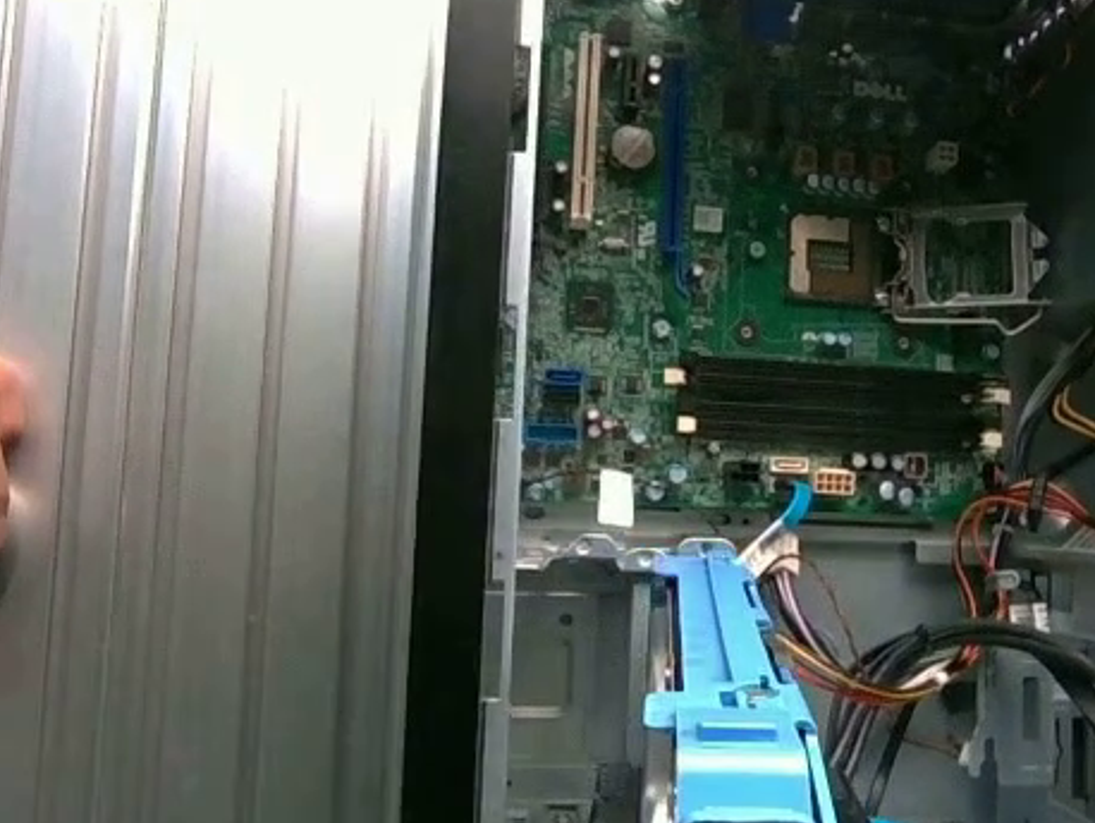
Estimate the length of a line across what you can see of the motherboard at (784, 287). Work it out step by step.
Actual size ≈ 21.7 cm
Endpoints: (773, 504), (798, 43)
Size in the image = √((798 − 773)² + (504 − 43)²) = 462 px
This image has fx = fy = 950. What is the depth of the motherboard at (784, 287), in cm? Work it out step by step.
Depth = focal length × actual size / size in the image = 950 × 21.7 / 462 = 44.6 cm
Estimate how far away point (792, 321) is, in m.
0.43
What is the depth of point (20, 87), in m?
0.41
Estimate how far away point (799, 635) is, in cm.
41.0
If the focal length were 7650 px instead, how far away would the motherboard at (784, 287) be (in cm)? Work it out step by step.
Depth = focal length × actual size / size in the image = 7650 × 21.7 / 462 = 359.3 cm
